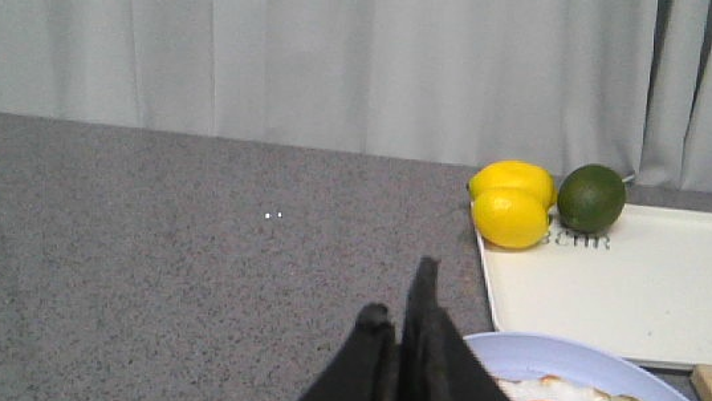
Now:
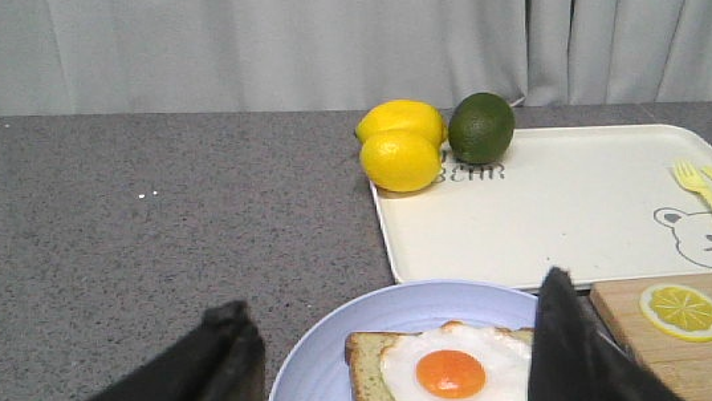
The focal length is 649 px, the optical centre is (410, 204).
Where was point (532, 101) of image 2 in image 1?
[642, 180]
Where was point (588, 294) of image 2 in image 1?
[689, 374]
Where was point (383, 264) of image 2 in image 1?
[484, 312]
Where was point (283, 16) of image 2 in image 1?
[414, 71]
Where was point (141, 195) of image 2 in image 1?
[267, 215]
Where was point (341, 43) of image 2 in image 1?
[464, 101]
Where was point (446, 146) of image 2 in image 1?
[553, 210]
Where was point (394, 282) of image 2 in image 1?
[494, 329]
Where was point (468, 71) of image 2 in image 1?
[582, 142]
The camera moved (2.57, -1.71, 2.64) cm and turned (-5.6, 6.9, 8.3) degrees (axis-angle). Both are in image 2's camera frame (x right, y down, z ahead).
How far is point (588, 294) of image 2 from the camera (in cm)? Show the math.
Same point in image 1: (689, 374)
Lens distortion: small
With the camera's turn undone = (689, 374) rotated by (5.6, -6.9, -8.3) degrees = (612, 268)
Shift in y = 268 - 294 = -26 px
Pixels from centre = 268 - 204 = 64 px
Depth = (focal length * move down - pixels from centre * move ahead) / shift = (649 * (-1.71) - 64 * 2.64) / (-26) = (-1109.79 - 168.96) / (-26) = -1278.75 / (-26) = 49.2 cm
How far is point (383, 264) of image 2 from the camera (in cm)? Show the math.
Same point in image 1: (484, 312)
Lens distortion: small
With the camera's turn undone = (484, 312) rotated by (5.6, -6.9, -8.3) degrees = (415, 241)
Shift in x = 415 - 383 = 32 px
Pixels from centre = 415 - 410 = 5 px
Depth = (focal length * move right - pixels from centre * move ahead) / shift = (649 * 2.57 - 5 * 2.64) / 32 = (1667.93 - 13.2) / 32 = 1654.73 / 32 = 51.7 cm
